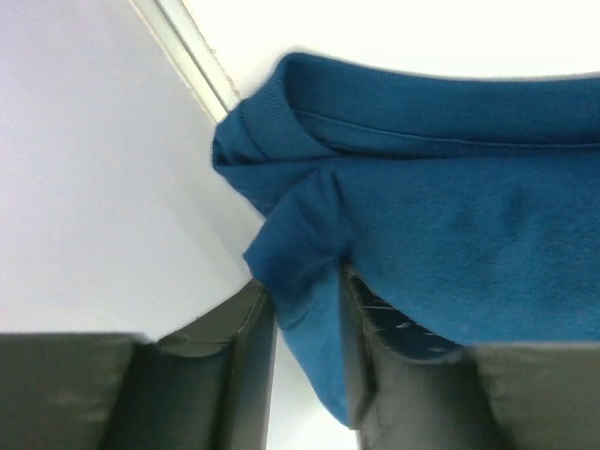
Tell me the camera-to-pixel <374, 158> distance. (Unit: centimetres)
11.6 cm
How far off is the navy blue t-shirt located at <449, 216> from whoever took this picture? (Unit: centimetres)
11.3 cm
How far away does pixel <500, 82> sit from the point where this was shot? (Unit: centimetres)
9.3 cm
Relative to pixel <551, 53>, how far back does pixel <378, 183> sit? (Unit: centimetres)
2.8 cm
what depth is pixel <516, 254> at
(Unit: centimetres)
11.4 cm
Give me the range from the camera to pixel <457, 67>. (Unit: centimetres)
9.6 cm
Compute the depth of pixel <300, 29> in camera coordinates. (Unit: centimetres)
10.3 cm
